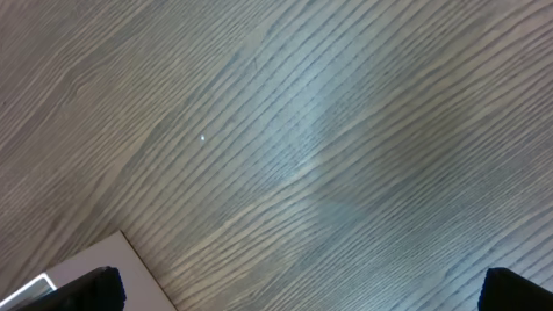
[request] So how far away from us is the spot at (490, 122) in this picture?
[reply] 0.322 m
[request] From the viewpoint of this shot, is the spot at (450, 186) under 0.2 m away? Write 1 for yes and 0 for no.
[reply] 0
[request] Which is closer to the camera if you compare the spot at (151, 94) and the spot at (457, 86)?
[reply] The spot at (457, 86)
